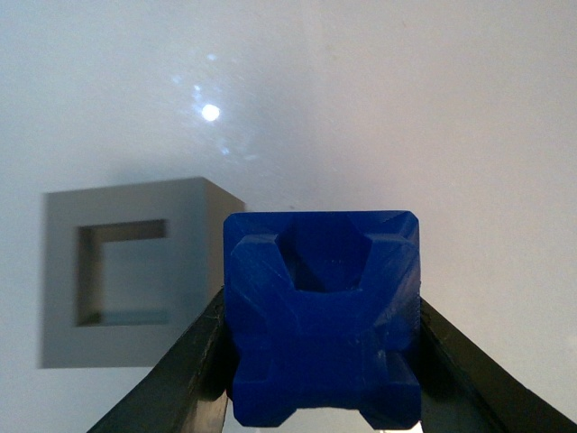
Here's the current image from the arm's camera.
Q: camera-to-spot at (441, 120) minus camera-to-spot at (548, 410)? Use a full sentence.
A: Seen from the camera, the spot at (441, 120) lies further off than the spot at (548, 410) by about 0.174 m.
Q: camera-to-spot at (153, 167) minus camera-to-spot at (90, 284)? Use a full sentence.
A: Seen from the camera, the spot at (153, 167) lies further off than the spot at (90, 284) by about 0.083 m.
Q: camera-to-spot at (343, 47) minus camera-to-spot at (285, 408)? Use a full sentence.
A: Seen from the camera, the spot at (343, 47) lies further off than the spot at (285, 408) by about 0.179 m.
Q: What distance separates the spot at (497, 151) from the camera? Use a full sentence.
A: The range from the camera to the spot at (497, 151) is 0.228 m.
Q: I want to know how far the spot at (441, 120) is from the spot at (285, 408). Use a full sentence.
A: The actual distance between the spot at (441, 120) and the spot at (285, 408) is close to 0.218 m.
